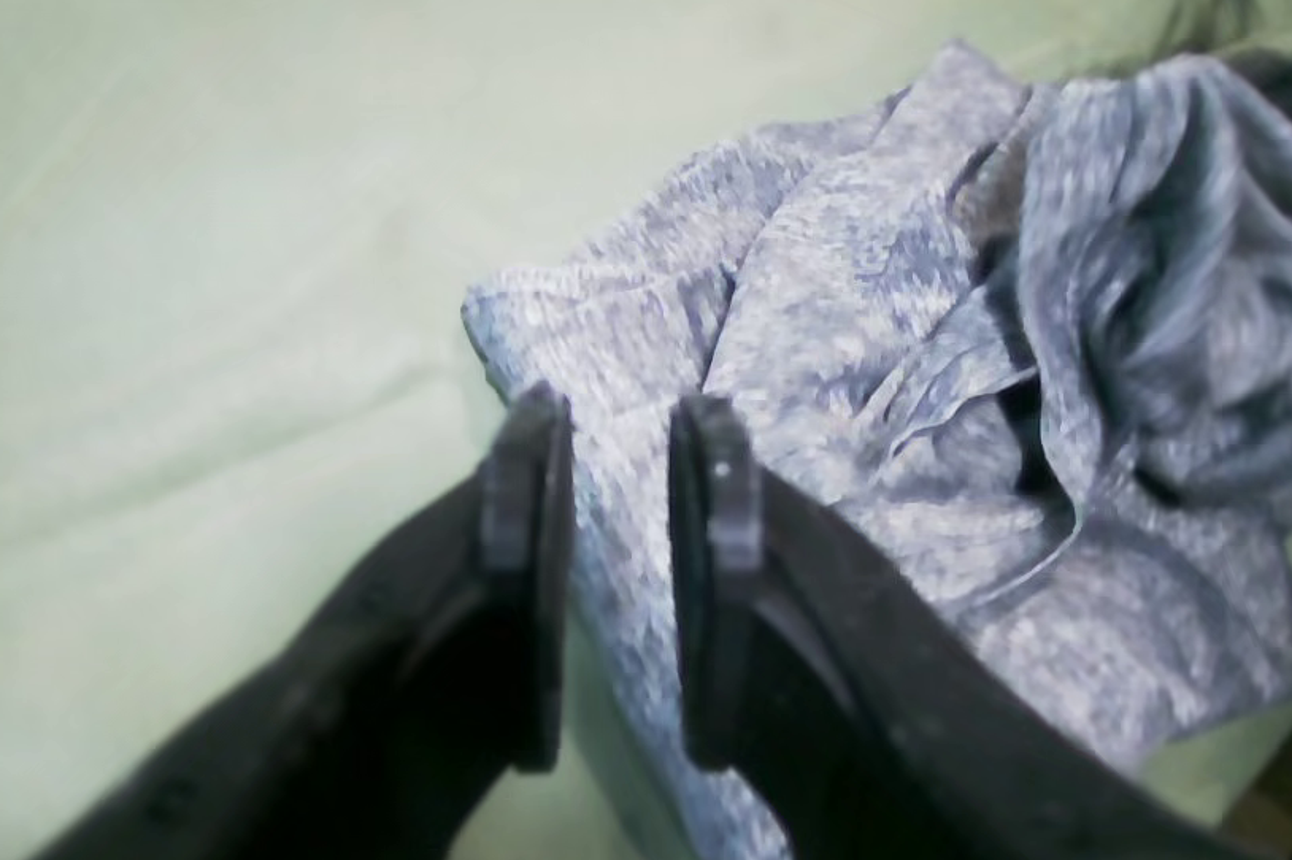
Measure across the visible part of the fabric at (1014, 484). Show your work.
Physical size ~ 19.8 cm
Edges: (815, 124), (1158, 744)
Size in the image = sqrt((1158 - 815)**2 + (744 - 124)**2) = 709 px
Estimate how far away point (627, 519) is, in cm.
20.3
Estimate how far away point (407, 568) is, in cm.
8.5
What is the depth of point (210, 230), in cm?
21.0
